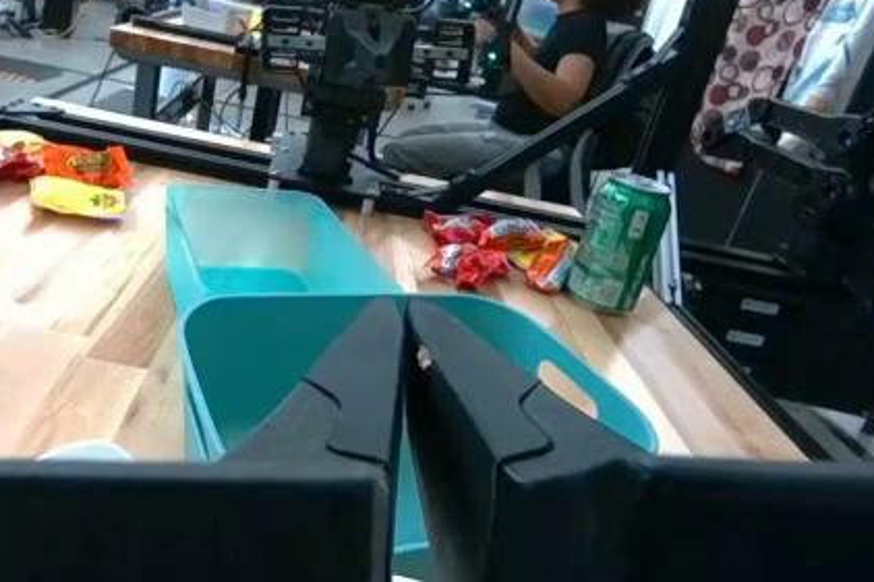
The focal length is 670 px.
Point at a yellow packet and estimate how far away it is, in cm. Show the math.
Location: (59, 195)
Endpoints: (32, 189), (123, 207)
Size in the image = √((123 − 32)² + (207 − 189)²) = 93 px
Actual size ≈ 7.9 cm
Depth = focal length × actual size / size in the image = 670 × 7.9 / 93 = 56.9 cm
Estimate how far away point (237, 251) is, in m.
0.557
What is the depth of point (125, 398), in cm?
37.7
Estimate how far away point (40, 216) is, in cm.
57.2
